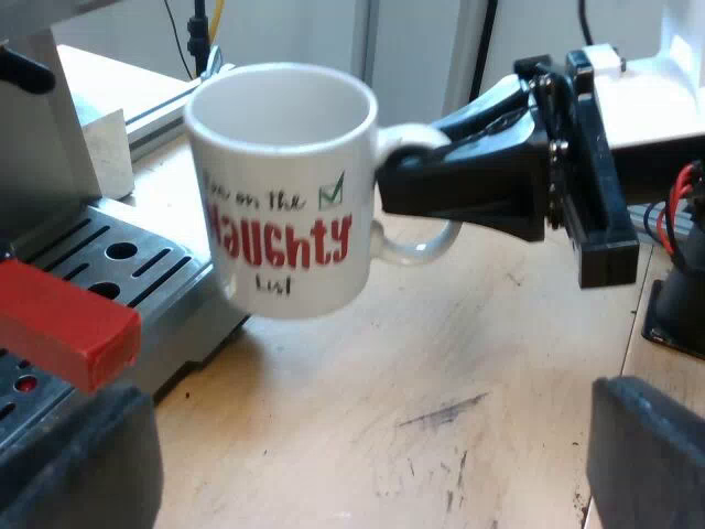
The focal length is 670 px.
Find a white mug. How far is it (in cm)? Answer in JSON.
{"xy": [285, 187], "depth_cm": 26.1}
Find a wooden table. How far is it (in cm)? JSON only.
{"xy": [440, 375], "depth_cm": 44.3}
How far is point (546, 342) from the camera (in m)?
0.480
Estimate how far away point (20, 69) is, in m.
0.314
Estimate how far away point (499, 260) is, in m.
0.553
